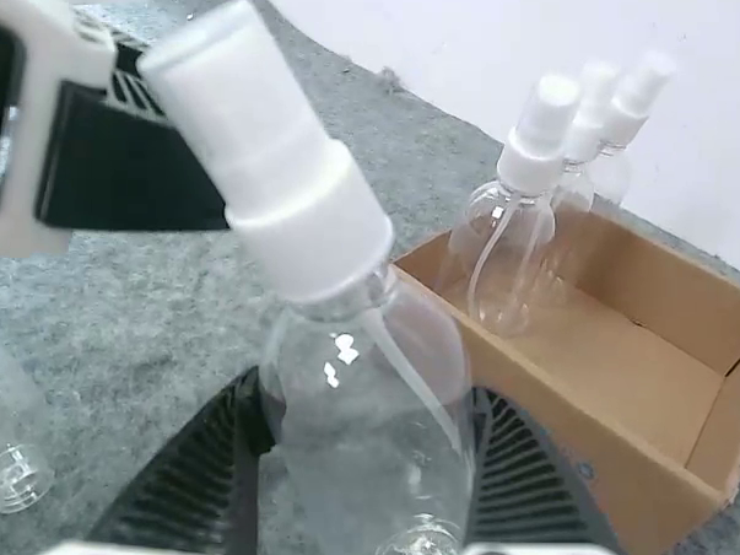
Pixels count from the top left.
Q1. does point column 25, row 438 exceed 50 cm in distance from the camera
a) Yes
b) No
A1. b) No

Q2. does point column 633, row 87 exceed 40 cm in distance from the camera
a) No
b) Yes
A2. a) No

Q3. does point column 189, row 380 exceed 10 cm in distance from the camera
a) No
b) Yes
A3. b) Yes

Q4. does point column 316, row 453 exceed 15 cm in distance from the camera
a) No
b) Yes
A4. a) No

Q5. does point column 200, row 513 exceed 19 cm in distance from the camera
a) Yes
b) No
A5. b) No

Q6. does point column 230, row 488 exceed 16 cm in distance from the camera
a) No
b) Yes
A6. a) No

